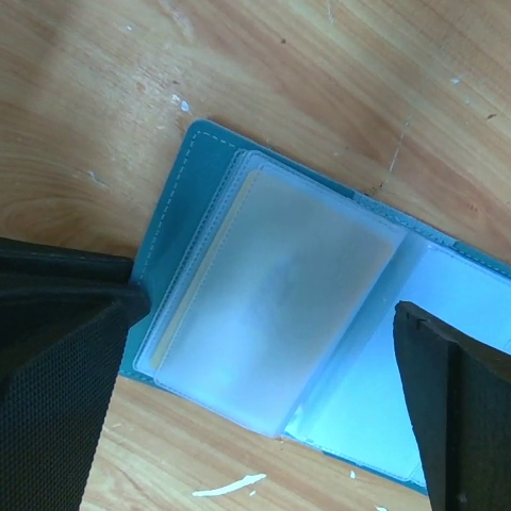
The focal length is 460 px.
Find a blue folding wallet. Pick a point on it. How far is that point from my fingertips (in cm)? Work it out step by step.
Where the fingertips would meet: pixel (259, 313), depth ~ 14.9 cm
Blue folding wallet: pixel (280, 263), depth ~ 15.8 cm
Forward = object depth - fingertip depth = 15.8 - 14.9 = 0.9 cm
Right of the fingertips ~ 0.7 cm
Down from the fingertips ~ -1.6 cm
Straight-line distance = sqrt(forward**2 + right**2 + down**2) = sqrt(0.9**2 + 0.7**2 + (-1.6)**2) = 2.0 cm
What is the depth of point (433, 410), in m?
0.11
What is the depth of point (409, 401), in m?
0.13
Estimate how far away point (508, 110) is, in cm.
15.3
